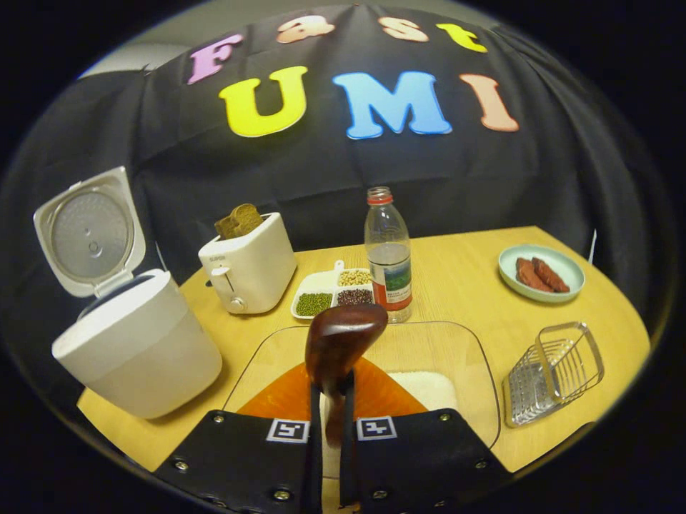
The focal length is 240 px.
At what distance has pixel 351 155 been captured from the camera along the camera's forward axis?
64.7 cm

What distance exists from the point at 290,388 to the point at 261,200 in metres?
0.736

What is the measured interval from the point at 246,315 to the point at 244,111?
731 millimetres

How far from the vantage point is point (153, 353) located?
17.5 centimetres

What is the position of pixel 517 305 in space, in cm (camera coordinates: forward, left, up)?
(30.7, -30.5, -9.2)

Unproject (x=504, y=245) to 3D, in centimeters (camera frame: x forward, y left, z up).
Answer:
(49.6, -42.8, 3.7)

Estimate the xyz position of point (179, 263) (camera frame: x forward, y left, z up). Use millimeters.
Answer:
(824, 714, -27)

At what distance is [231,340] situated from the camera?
1.223 feet

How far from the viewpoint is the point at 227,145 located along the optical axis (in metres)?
0.627

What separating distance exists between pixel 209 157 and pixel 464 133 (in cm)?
86.5

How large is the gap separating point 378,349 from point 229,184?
0.735 metres

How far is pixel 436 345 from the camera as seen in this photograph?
0.285 m

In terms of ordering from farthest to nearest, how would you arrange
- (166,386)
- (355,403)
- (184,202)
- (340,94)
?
1. (184,202)
2. (340,94)
3. (166,386)
4. (355,403)

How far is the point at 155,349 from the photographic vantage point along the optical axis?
0.582ft

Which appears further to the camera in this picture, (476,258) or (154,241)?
(154,241)

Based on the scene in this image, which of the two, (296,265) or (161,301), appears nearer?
(161,301)

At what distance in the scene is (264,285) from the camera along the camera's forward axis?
42.2cm

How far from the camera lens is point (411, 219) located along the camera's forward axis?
71.8cm

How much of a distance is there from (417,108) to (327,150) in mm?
343

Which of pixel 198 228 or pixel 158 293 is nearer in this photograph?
pixel 158 293

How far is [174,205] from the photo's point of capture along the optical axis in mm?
706

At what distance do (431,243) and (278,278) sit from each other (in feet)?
1.334

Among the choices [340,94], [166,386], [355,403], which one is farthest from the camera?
[340,94]
